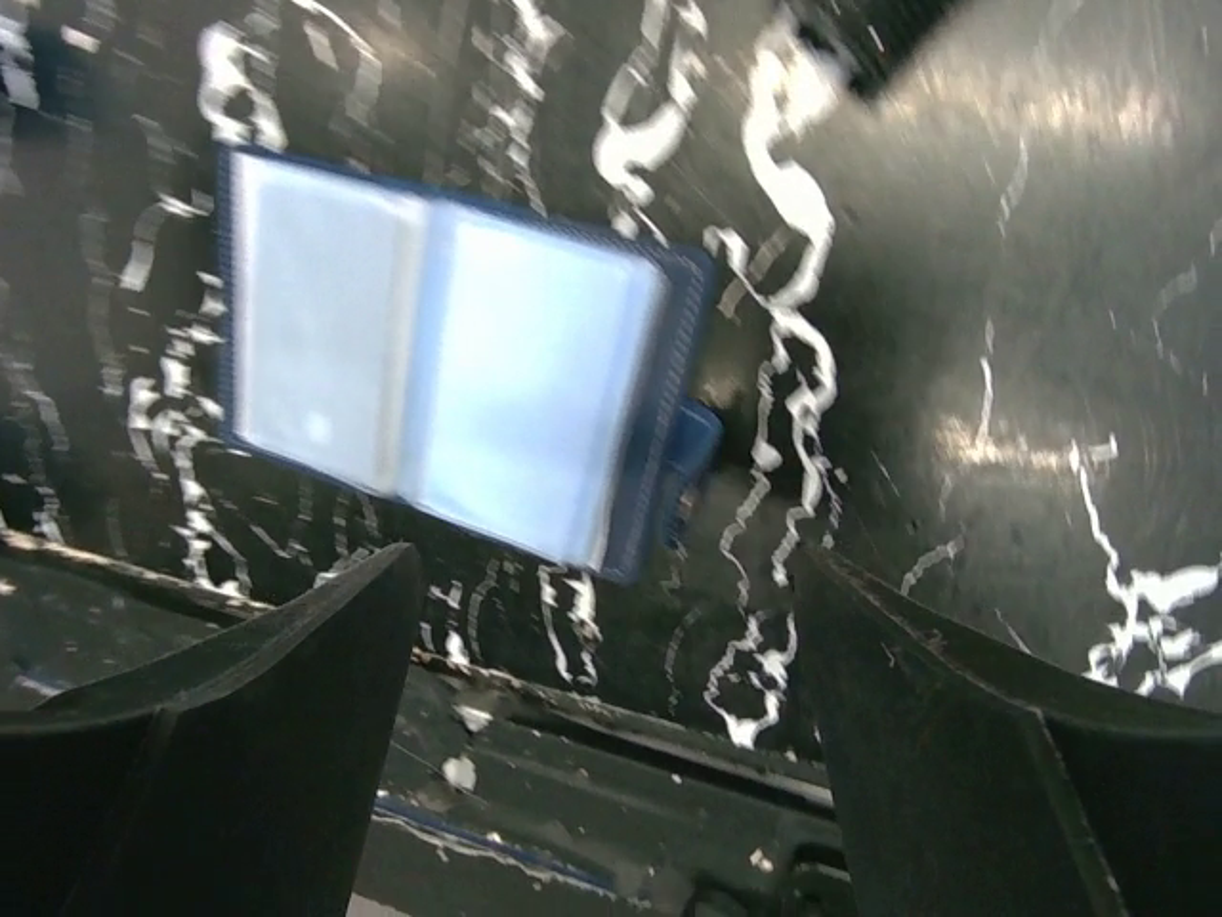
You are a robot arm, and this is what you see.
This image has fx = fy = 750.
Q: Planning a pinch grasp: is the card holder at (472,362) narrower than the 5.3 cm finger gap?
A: No.
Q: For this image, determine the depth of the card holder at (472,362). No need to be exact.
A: 22 cm.
